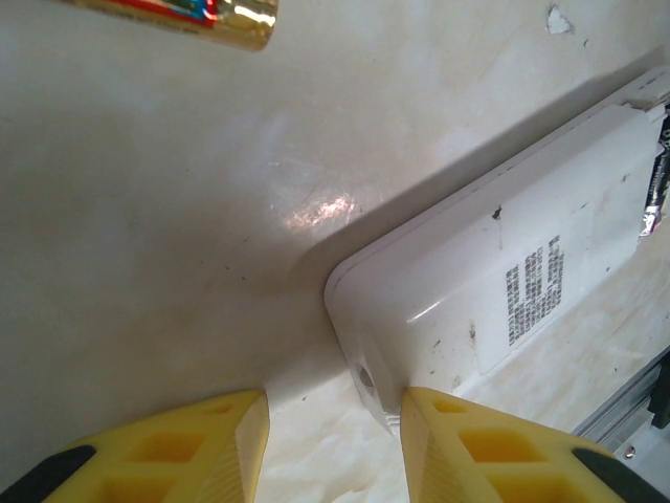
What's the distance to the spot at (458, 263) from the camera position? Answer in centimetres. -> 8.3 centimetres
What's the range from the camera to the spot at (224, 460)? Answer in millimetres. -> 63 millimetres
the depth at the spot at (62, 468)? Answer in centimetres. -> 5.8 centimetres
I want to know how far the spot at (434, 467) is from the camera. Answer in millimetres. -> 67 millimetres
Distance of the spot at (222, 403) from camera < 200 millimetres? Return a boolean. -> True
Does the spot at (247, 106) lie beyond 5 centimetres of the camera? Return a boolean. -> True
